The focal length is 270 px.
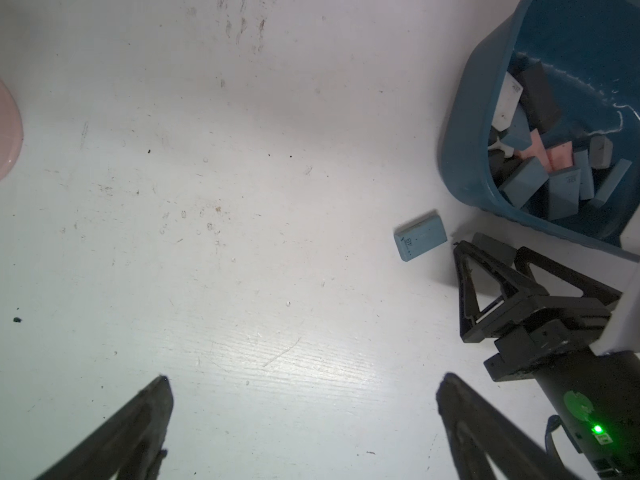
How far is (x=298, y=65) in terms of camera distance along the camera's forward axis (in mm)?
220

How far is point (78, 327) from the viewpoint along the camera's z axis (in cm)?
20.8

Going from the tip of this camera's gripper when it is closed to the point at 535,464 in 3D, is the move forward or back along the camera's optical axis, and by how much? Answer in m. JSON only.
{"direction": "back", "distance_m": 0.034}

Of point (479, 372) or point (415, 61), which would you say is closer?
point (415, 61)

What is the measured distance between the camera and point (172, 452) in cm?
23.5

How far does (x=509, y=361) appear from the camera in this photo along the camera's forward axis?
193mm

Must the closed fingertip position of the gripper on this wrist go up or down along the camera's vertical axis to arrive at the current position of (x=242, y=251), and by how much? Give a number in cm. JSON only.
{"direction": "up", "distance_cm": 4.1}

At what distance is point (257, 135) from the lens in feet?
0.719

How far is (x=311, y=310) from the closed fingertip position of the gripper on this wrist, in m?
0.151

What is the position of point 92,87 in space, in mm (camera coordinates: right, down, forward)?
(-169, -106, 191)

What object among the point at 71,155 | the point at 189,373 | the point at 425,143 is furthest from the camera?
the point at 425,143

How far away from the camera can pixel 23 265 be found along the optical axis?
19.5 cm

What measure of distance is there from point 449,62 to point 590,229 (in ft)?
0.736

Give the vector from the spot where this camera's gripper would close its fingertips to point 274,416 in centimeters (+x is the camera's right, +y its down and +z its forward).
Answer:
(-3.9, 10.5, 15.6)

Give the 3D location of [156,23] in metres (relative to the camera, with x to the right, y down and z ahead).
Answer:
(-0.123, -0.152, 0.195)

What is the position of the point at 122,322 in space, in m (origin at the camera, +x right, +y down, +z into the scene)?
(-0.162, 0.063, 0.214)

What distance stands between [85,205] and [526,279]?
33.4 centimetres

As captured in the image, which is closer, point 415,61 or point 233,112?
point 233,112

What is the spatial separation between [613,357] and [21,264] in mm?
413

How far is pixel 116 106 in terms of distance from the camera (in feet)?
0.641

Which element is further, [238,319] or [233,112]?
[238,319]

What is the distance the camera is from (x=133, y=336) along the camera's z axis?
0.217 m

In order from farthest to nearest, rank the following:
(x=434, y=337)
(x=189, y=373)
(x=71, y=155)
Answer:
(x=434, y=337), (x=189, y=373), (x=71, y=155)

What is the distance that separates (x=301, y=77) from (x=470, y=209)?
0.194m

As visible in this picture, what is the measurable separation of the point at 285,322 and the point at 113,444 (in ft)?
0.592

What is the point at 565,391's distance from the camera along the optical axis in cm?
18.2

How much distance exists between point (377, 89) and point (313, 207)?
0.111m
